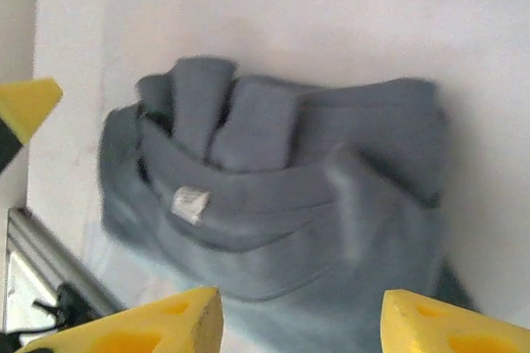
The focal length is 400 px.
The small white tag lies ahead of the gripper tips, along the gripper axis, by 128 millimeters.
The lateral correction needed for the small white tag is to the left.
